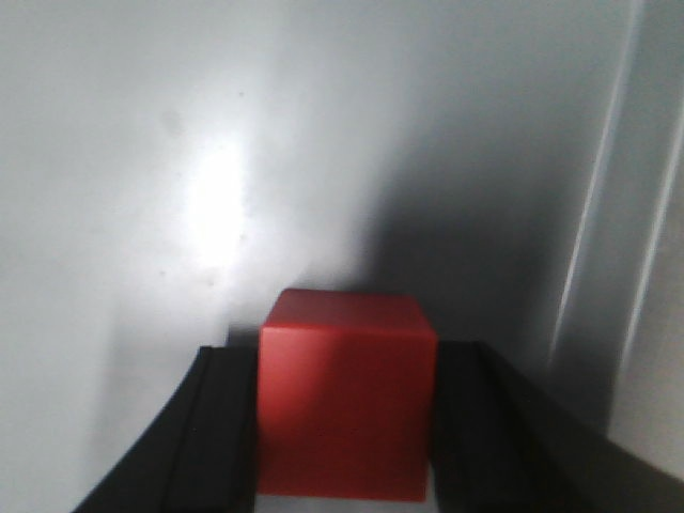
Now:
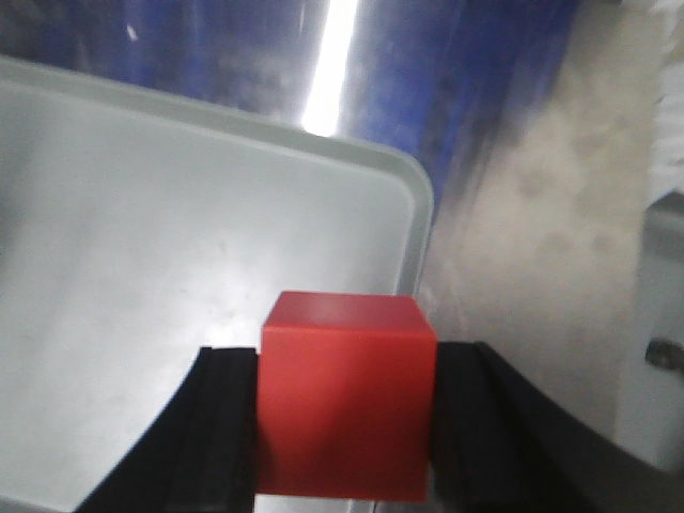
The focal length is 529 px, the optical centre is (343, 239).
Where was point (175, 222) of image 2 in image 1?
[61, 51]
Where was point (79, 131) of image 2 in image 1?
out of view
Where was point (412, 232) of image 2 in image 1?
[626, 51]
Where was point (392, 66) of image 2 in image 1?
out of view
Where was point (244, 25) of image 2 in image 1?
out of view
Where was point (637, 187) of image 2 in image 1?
out of view
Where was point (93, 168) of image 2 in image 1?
out of view
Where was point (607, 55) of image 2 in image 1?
out of view
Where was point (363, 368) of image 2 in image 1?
moved
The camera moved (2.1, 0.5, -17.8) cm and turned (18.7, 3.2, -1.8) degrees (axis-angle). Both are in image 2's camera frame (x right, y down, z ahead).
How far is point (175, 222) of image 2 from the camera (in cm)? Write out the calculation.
In image 1: (61, 51)
Lens distortion: small
With the camera's turn undone = (61, 51) rotated by (-18.7, -3.2, 1.8) degrees = (44, 219)
Parallax in x = 44 − 175 = -131 px
Pixels from centre = 44 − 343 = -299 px
Depth = (focal length × move right − pixels from centre × move ahead) ÷ parallax = (529 × 2.1 − (-299) × (-17.8)) ÷ (-131) = (1110.9 − 5322.2) ÷ (-131) = -4211.3 ÷ (-131) = 32.1 cm
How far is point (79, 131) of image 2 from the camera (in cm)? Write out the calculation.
In image 1: out of view, so can't triangulate
Depth by eye ≈ 33.3 cm
